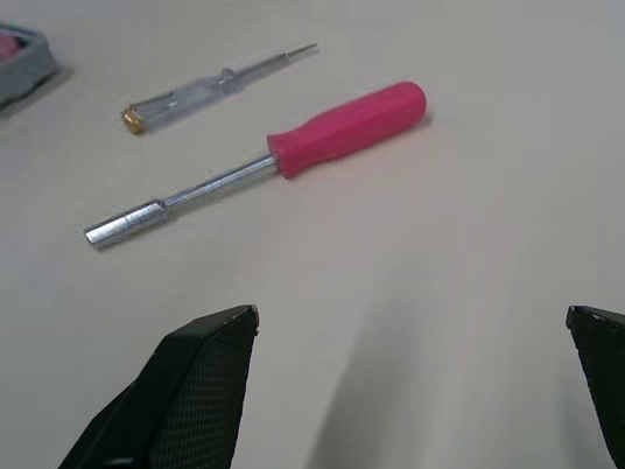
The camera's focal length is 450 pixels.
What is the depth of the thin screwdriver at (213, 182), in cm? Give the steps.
Actual size: about 16.8 cm
Edges: (85, 235), (424, 97)
Apparent size = sqrt((424 - 85)^2 + (235 - 97)^2) = 366 px
Depth = focal length * actual size / apparent size = 450 * 16.8 / 366 = 20.7 cm
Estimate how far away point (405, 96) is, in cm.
22.4
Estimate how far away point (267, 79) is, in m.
0.266
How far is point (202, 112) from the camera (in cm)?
24.6
